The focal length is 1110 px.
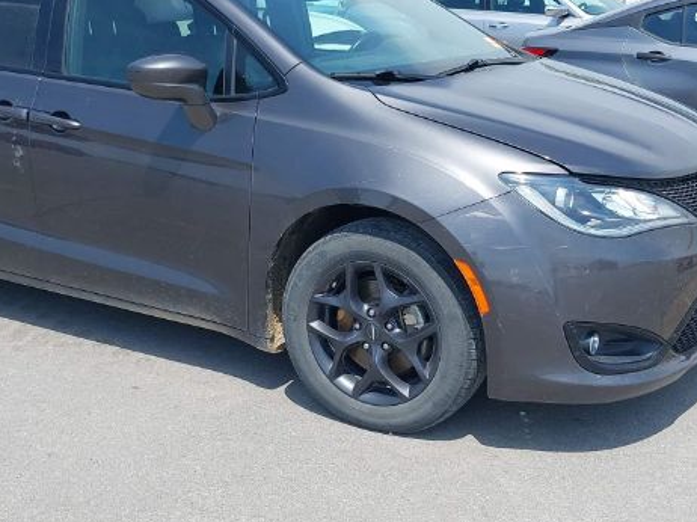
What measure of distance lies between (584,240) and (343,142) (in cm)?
92

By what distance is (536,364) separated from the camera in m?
3.81

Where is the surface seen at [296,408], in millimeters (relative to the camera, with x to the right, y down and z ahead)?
(-202, 567, 4330)

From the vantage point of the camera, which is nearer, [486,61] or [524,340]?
[524,340]

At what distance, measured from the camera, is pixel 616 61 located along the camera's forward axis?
26.0 feet

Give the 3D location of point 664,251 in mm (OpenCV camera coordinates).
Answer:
(1070, -35, 3807)

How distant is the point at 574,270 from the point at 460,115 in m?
0.71

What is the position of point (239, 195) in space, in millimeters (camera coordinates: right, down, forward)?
(-414, -248, 4184)

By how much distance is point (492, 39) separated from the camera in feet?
17.5

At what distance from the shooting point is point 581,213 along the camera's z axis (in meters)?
3.74

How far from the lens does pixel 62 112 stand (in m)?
4.58

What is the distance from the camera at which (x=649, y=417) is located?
4223mm

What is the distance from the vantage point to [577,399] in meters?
3.86

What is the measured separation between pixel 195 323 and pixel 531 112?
1.57 m

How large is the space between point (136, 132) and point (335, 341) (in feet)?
3.83

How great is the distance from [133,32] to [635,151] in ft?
6.80

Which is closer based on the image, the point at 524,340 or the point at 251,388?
the point at 524,340

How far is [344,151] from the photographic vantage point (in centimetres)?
397

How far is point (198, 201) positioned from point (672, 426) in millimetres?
1958

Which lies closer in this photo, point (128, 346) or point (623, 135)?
point (623, 135)

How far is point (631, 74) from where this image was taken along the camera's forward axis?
7846 mm
